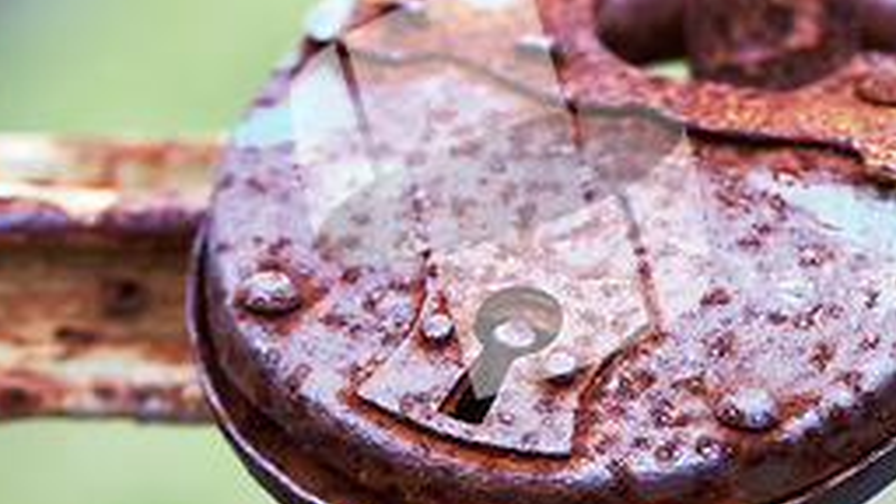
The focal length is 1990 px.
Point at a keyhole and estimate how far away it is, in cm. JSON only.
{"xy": [502, 348], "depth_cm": 19.4}
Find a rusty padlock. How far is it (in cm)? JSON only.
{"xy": [589, 278], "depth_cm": 20.2}
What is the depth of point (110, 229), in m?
0.265
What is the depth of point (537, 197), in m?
0.212
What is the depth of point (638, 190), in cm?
21.1
